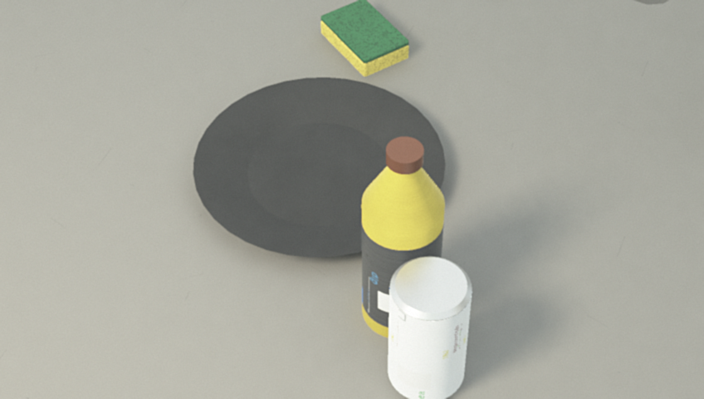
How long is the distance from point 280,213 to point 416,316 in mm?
273

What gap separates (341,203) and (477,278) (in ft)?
0.52

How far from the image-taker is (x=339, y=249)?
1209 mm

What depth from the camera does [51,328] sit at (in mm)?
1172

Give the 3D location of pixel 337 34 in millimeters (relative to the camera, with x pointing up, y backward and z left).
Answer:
(178, -1411, 16)

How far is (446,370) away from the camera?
3.546 ft

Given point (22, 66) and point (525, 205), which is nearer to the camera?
point (525, 205)

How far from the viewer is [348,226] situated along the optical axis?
4.081 feet

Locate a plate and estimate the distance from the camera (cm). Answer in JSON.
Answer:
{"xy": [305, 162], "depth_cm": 130.7}

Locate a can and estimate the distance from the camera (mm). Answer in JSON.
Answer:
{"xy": [428, 327], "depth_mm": 1034}

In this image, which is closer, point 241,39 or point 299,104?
point 299,104

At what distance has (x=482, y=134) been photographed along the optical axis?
1.34 m

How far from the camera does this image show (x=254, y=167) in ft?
4.27

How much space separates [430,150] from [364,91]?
108 mm

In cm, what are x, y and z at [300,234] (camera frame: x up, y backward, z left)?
(-3.3, -123.3, 4.9)

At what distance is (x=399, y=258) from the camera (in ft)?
3.54

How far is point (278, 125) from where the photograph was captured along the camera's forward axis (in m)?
1.34

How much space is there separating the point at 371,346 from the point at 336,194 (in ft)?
0.60

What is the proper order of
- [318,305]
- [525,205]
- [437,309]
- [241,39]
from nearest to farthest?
1. [437,309]
2. [318,305]
3. [525,205]
4. [241,39]
